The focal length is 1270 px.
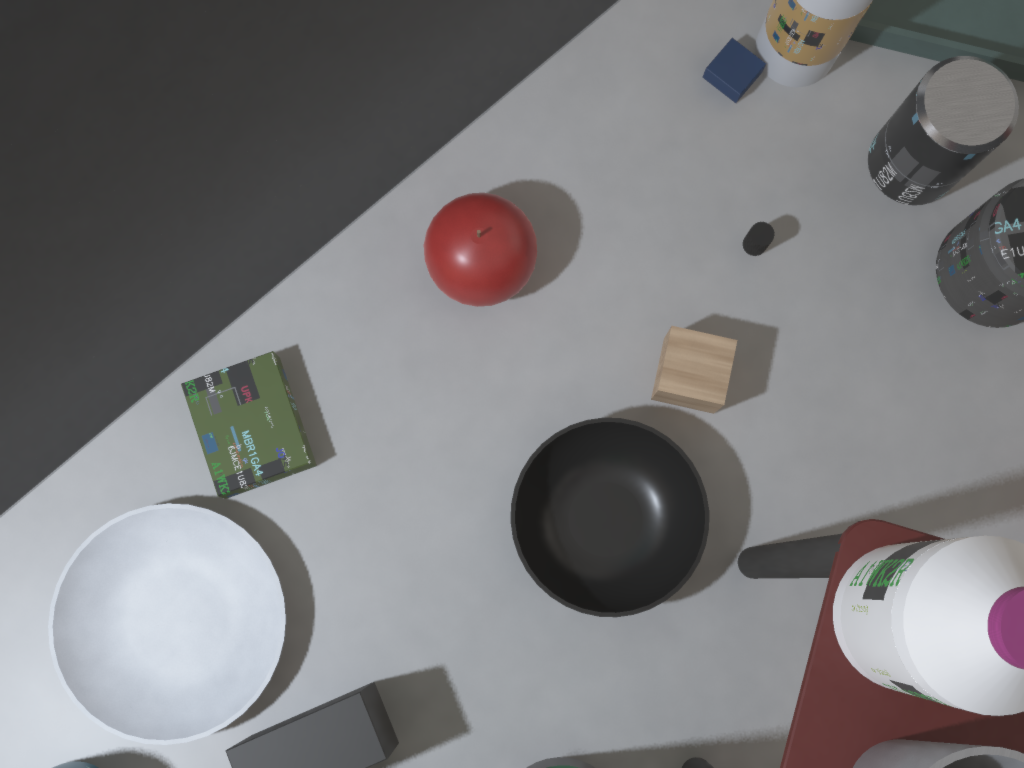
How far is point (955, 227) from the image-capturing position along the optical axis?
0.905 m

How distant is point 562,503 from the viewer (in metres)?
0.894

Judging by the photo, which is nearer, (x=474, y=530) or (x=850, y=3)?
(x=850, y=3)

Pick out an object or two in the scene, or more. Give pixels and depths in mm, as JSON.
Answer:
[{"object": "block", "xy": [694, 370], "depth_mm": 866}, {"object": "can", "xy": [943, 130], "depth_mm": 812}]

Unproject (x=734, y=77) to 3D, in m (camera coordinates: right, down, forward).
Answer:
(0.162, -0.223, 0.927)

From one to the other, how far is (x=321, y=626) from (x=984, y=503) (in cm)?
47.3

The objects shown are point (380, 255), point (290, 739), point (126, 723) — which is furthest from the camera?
point (380, 255)

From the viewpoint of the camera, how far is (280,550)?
0.893 metres

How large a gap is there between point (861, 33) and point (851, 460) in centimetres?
31.4

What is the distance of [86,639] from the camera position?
87.2cm

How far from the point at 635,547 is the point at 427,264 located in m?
0.244

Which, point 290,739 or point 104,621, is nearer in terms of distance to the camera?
point 290,739

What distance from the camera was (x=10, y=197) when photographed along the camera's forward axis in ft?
3.050

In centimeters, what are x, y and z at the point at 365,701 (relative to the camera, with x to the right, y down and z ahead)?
(-9.2, 20.0, 80.2)

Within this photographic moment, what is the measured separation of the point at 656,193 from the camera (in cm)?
93.3

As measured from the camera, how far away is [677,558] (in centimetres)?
87.0

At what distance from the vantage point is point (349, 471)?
90.2cm

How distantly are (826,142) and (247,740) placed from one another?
58.2 cm
